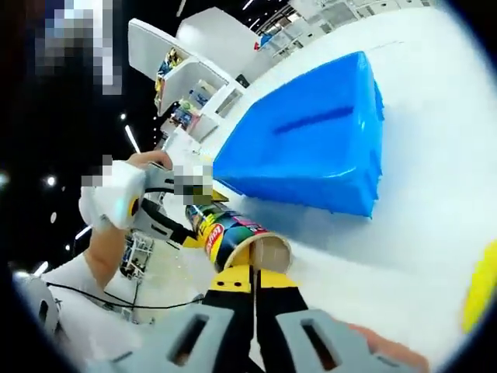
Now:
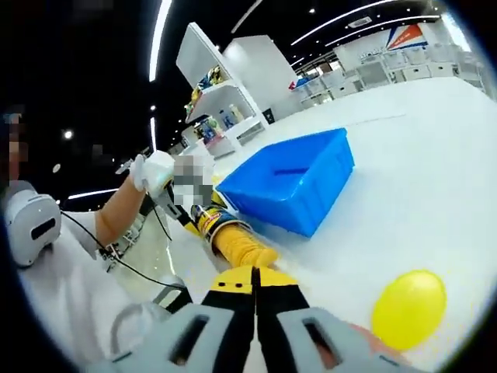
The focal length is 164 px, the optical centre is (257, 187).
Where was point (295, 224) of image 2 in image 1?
[351, 205]
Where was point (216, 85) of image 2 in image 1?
[176, 67]
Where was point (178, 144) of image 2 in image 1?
[161, 140]
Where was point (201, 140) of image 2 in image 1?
[179, 127]
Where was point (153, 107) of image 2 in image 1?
[123, 116]
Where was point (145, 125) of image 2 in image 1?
[123, 136]
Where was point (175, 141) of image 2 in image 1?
[157, 139]
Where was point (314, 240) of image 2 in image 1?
[378, 220]
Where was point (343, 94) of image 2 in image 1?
[312, 40]
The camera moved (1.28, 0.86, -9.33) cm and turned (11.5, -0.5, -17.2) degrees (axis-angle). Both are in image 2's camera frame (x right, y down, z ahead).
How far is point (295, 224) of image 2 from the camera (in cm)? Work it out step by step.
In image 1: (351, 205)
Lens distortion: too large to triangulate
Depth by eye ≈ 19.6 cm
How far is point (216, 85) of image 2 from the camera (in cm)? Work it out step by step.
In image 1: (176, 67)
Lens distortion: too large to triangulate
Depth by eye ≈ 104.7 cm
